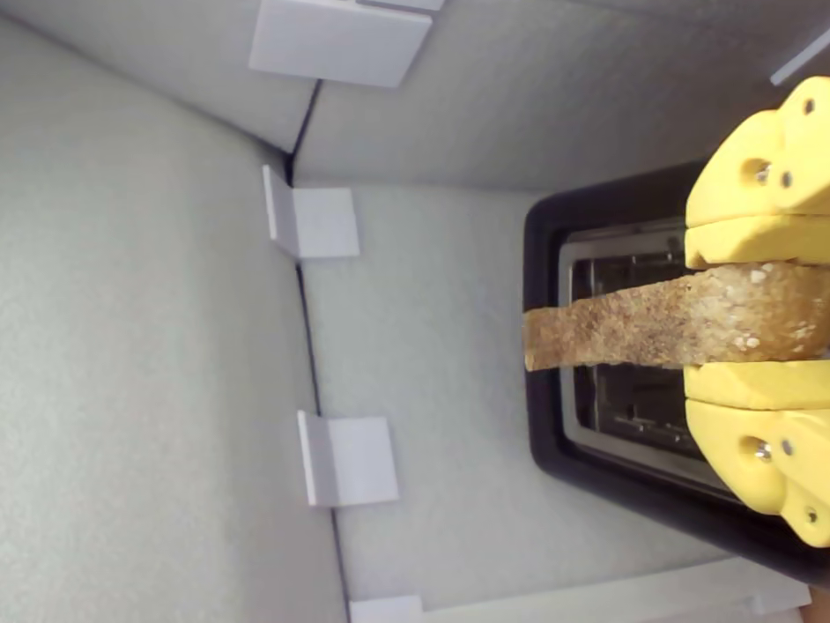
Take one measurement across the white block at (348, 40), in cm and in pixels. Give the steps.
True span ≈ 13.4 cm
Edge pixels: (256, 28), (418, 50)
Apparent span = √((418 − 256)² + (50 − 28)²) = 163 px
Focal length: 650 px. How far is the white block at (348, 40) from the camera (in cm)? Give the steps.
Distance from the camera = focal length × true span / apparent span = 650 × 13.4 / 163 = 53.4 cm
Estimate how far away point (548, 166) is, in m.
0.730
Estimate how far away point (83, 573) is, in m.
0.365
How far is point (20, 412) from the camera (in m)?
0.371
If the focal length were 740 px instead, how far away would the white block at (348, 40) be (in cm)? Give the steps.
Distance from the camera = focal length × true span / apparent span = 740 × 13.4 / 163 = 60.8 cm
